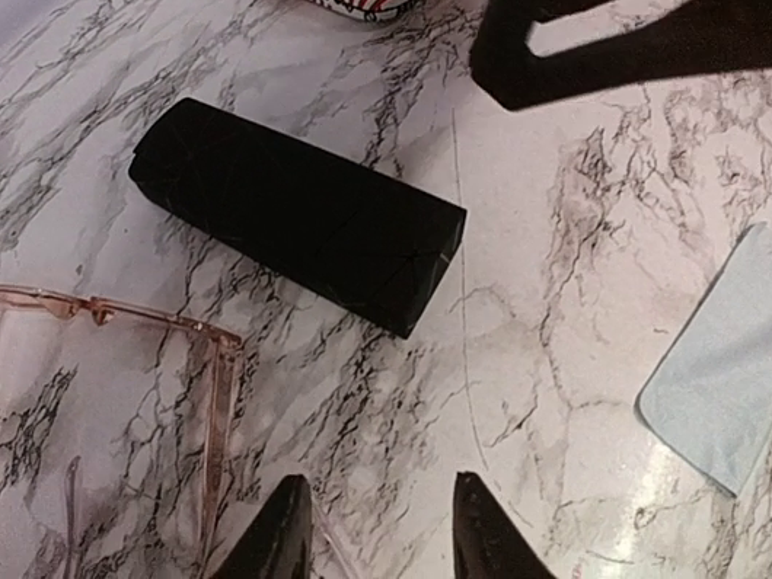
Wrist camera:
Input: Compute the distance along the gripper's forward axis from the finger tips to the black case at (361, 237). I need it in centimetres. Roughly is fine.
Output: 12 centimeters more.
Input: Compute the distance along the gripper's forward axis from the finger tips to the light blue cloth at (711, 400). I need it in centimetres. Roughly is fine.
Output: 7 centimeters more.
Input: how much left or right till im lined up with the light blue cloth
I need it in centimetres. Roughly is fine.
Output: 15 centimeters right or so.
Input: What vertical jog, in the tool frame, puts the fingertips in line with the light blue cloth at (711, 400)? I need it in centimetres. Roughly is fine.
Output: Move 5 centimeters down.
